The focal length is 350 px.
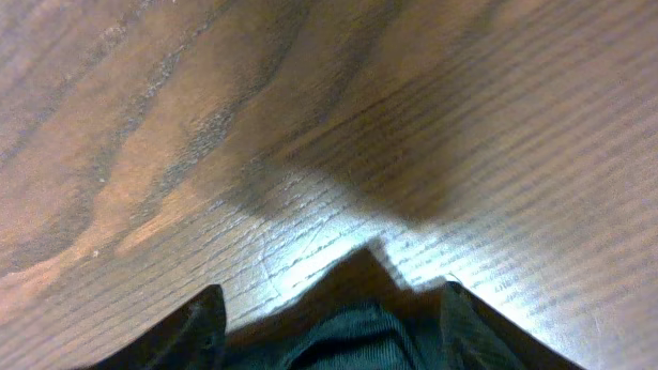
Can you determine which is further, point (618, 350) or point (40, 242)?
point (40, 242)

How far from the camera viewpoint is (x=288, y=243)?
0.402 feet

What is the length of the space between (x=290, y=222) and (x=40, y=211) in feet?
0.33

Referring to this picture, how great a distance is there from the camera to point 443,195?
0.11 meters

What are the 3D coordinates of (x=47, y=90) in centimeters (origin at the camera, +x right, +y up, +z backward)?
(-10.0, 3.4, -12.2)

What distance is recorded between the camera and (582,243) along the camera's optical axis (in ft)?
0.35

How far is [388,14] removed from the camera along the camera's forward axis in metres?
0.10

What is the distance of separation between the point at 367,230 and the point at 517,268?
50mm

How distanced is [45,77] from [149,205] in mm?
57

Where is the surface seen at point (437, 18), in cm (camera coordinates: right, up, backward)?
(3.1, 4.8, -9.9)

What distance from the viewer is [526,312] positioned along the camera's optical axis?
11.6 cm

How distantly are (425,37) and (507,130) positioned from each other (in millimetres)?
37

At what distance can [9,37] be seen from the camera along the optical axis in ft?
0.39

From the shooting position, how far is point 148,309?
0.454 feet

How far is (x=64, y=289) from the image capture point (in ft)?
0.47

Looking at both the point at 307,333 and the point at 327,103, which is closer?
the point at 327,103

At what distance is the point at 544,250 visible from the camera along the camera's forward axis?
11.0 cm

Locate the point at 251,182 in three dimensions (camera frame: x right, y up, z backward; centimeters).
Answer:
(-2.6, 0.1, -11.9)

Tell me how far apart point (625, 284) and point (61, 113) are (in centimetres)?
19.9

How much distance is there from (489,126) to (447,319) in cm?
5.7
